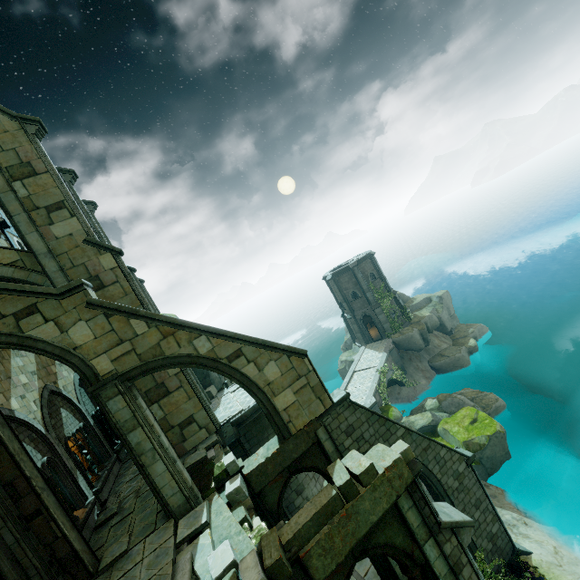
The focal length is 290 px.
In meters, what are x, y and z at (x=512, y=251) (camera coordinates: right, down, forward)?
(53.94, -9.34, 70.31)

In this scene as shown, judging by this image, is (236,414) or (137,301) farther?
(236,414)

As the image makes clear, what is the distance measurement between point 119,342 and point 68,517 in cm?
514

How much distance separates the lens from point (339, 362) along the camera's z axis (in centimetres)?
3903

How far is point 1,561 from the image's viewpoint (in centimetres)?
717

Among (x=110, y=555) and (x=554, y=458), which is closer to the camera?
(x=110, y=555)

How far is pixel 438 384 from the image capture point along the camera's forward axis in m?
30.8

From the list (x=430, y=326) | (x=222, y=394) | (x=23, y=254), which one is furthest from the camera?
(x=430, y=326)

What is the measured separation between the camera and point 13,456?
7.71m

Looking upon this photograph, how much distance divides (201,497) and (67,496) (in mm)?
5872

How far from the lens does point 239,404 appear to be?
15359 millimetres

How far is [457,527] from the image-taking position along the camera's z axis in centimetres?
734

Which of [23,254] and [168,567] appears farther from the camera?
[23,254]

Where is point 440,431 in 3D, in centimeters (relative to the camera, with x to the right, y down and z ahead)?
(1071, 1006, 2058)

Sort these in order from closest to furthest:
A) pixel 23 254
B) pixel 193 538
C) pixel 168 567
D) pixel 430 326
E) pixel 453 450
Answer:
1. pixel 168 567
2. pixel 193 538
3. pixel 23 254
4. pixel 453 450
5. pixel 430 326

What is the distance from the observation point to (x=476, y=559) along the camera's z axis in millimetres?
12484

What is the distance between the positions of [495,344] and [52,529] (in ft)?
144

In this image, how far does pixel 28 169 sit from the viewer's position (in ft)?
39.3

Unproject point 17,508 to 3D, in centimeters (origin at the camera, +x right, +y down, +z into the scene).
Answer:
(-718, 577, 765)

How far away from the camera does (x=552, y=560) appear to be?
13.1m

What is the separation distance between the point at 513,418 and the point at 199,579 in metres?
27.5

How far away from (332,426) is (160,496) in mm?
5898

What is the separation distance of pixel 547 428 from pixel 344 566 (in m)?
26.4
